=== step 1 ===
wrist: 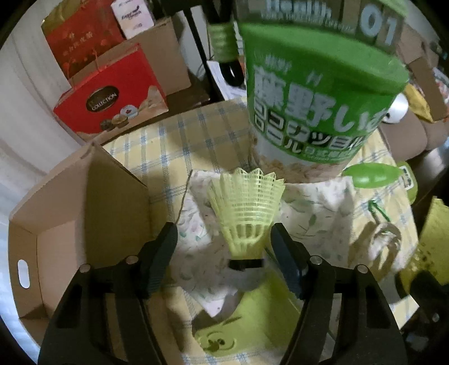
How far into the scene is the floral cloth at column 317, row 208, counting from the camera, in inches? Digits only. 4.9
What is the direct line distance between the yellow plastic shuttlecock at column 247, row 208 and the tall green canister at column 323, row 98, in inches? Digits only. 3.3
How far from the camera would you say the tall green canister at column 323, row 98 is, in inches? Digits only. 2.2
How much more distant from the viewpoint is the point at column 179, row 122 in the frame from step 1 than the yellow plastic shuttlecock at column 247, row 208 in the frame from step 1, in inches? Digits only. 4.3
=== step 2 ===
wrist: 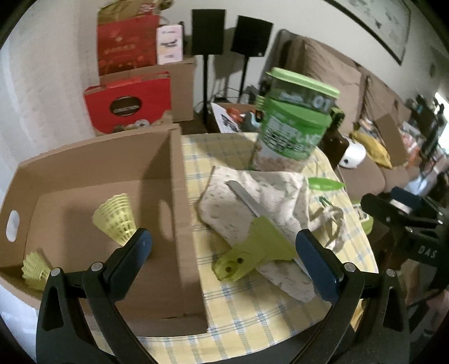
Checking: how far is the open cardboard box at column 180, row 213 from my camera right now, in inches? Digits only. 5.6
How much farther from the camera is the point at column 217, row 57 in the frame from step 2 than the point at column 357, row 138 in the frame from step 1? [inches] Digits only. 29.9
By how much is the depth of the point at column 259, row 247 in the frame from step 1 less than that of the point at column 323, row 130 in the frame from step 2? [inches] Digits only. 3.5
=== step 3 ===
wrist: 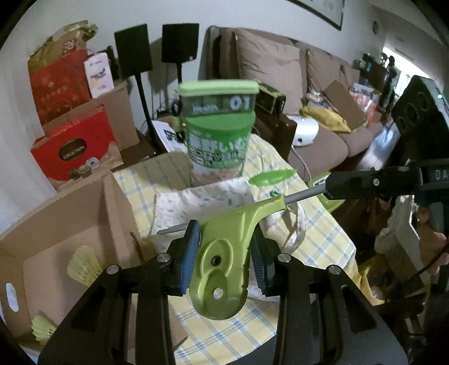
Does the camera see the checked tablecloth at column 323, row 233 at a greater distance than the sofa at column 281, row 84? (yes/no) no
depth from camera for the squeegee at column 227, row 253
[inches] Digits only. 3.9
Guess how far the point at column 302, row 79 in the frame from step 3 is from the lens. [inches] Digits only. 38.4
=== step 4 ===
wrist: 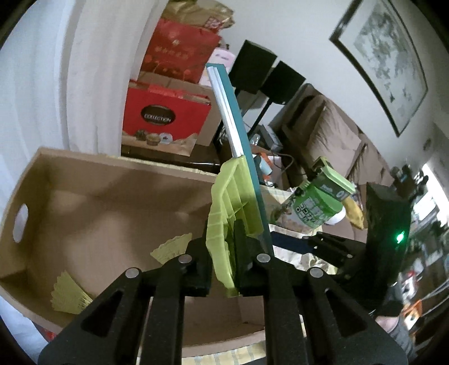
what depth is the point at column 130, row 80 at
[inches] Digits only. 17.3
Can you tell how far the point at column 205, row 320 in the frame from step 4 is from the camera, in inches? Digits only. 7.6
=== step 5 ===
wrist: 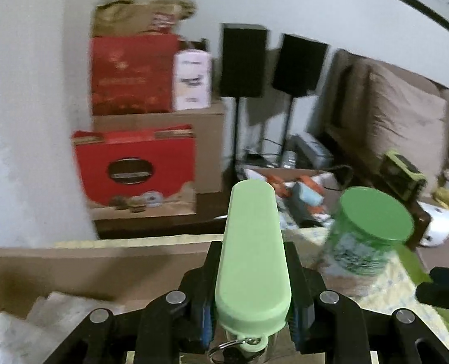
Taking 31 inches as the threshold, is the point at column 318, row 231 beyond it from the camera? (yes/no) no
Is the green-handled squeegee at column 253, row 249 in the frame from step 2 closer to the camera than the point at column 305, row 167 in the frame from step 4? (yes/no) yes
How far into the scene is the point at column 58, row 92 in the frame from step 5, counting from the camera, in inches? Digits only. 14.0
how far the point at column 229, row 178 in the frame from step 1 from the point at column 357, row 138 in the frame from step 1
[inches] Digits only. 3.4
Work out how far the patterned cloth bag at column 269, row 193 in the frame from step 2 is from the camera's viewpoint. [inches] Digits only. 10.7
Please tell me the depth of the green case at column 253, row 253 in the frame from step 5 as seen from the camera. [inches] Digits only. 3.8
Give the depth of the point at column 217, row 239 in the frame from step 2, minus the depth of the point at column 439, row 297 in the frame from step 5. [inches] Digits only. 4.0
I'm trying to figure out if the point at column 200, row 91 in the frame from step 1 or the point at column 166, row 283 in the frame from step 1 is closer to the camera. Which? point at column 166, row 283 in the frame from step 1
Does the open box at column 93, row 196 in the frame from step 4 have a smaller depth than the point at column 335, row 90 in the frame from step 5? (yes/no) yes
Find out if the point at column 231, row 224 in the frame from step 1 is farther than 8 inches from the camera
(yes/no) no
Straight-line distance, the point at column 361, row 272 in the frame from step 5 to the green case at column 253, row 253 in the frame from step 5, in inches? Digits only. 9.3
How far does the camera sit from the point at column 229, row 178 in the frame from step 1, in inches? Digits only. 4.8
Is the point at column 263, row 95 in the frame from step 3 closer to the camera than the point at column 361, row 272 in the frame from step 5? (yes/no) no
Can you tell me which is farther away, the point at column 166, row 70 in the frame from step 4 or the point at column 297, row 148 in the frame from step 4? point at column 297, row 148 in the frame from step 4
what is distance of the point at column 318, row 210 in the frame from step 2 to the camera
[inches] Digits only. 10.8
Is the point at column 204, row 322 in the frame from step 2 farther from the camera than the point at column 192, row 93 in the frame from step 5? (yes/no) no
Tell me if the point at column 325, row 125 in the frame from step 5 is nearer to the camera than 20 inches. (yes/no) no
